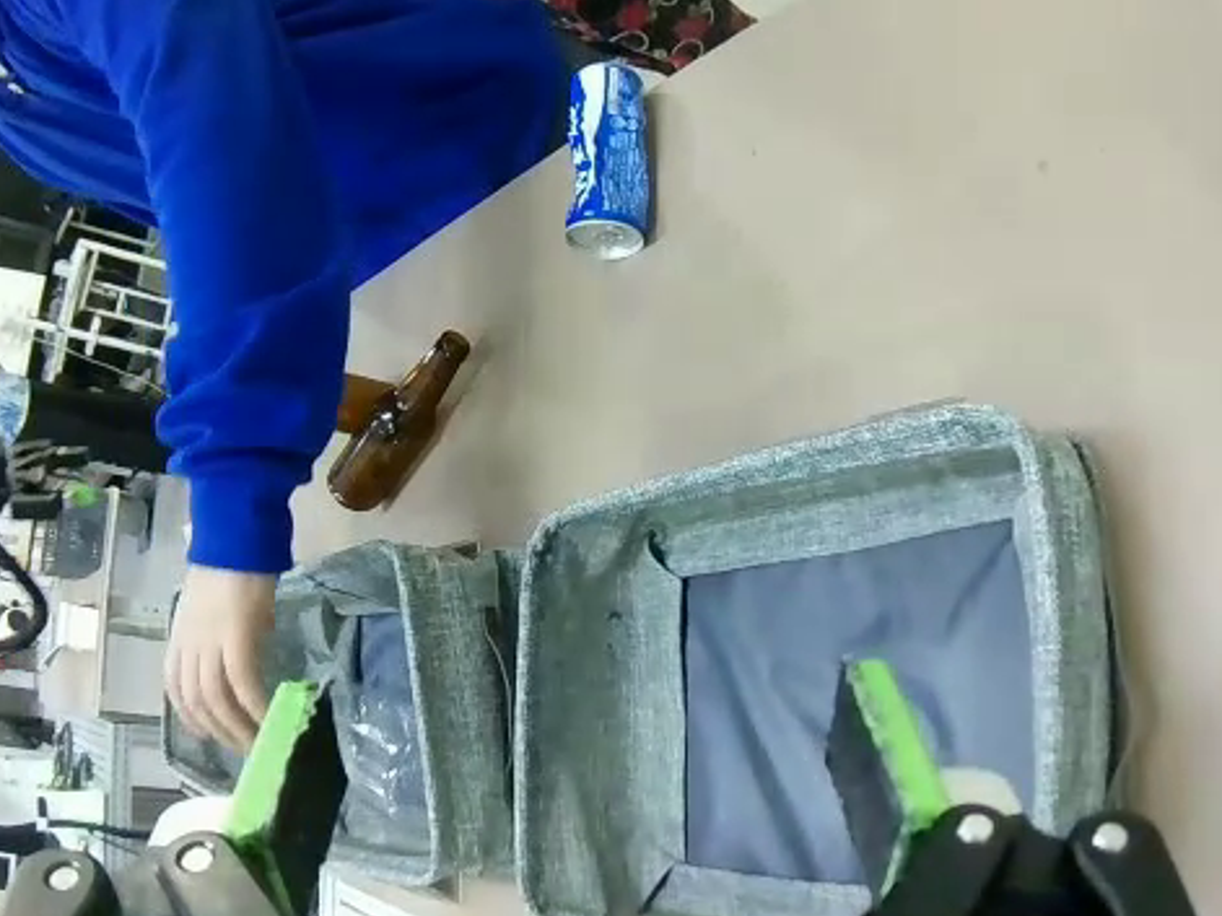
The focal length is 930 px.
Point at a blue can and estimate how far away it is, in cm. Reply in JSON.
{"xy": [608, 221], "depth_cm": 58.0}
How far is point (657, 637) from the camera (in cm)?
50.8
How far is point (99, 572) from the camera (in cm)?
211.2
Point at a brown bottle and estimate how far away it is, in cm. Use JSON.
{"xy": [372, 468], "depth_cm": 78.8}
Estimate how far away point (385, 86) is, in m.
0.800
